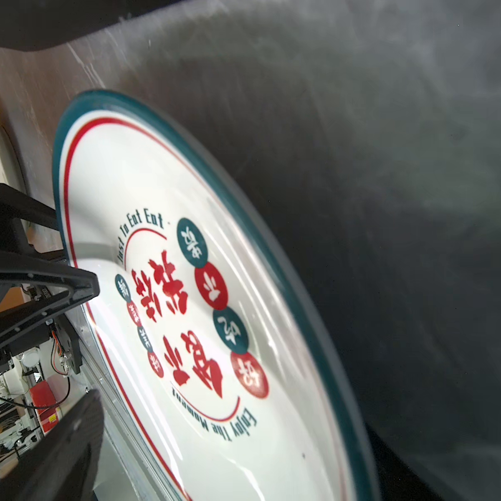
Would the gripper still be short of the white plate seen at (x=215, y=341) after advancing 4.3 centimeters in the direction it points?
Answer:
No.
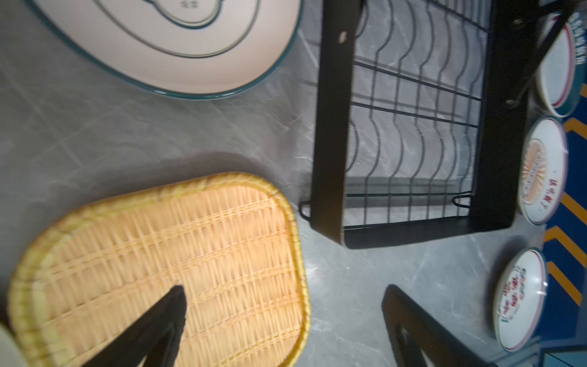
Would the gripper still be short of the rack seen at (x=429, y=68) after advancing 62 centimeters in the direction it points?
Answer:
No.
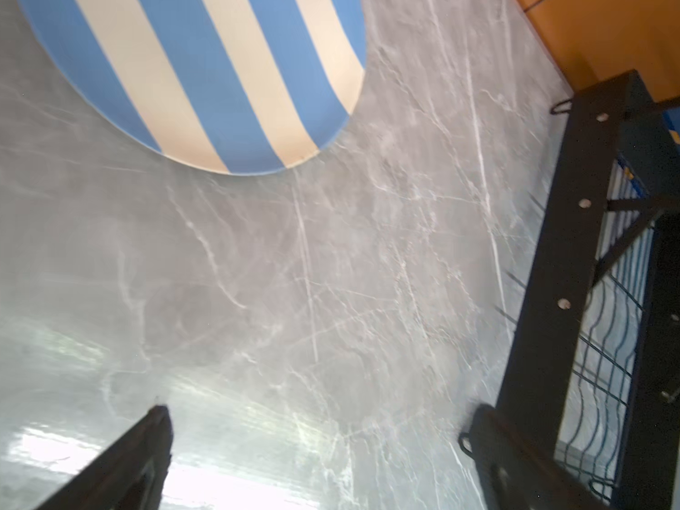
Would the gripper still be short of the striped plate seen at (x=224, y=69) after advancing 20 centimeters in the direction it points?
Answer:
No.
